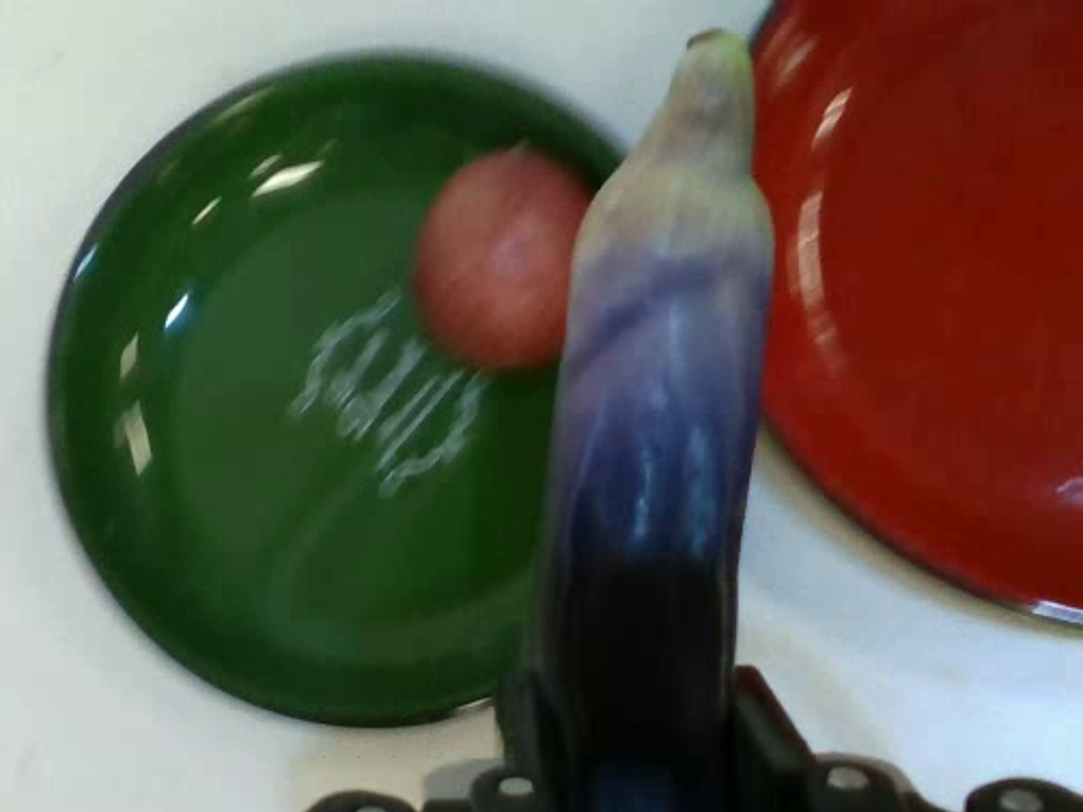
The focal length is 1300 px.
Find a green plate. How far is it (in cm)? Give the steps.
Pixel: (242, 496)
Edge pixels: (245, 701), (372, 54)
Apparent size = √((372 − 245)² + (701 − 54)²) = 659 px
True size ≈ 21.8 cm
Distance from the camera = focal length × true size / apparent size = 1300 × 21.8 / 659 = 43.0 cm
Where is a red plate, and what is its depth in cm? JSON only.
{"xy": [931, 302], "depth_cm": 40.2}
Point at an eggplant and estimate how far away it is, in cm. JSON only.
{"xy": [653, 453], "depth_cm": 16.0}
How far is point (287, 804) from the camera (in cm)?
44.0
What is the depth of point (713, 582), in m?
0.162
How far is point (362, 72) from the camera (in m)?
0.436
